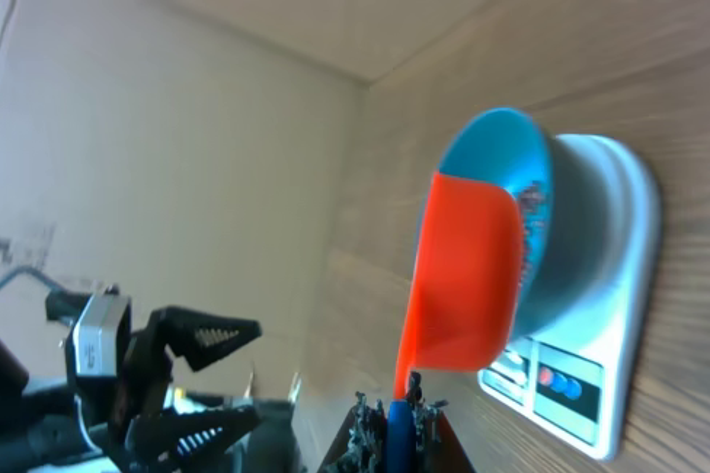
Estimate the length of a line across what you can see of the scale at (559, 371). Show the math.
Real size ≈ 20.5 cm
Edges: (542, 427), (632, 154)
Size in the image = √((632 - 542)² + (427 - 154)²) = 287 px
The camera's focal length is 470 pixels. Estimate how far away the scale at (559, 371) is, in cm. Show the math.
Depth = focal length · real size / size in the image = 470 · 20.5 / 287 = 33.6 cm
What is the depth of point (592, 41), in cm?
40.7
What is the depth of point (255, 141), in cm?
100.2
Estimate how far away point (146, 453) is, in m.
0.301
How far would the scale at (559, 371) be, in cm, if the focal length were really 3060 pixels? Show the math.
Depth = focal length · real size / size in the image = 3060 · 20.5 / 287 = 218.6 cm
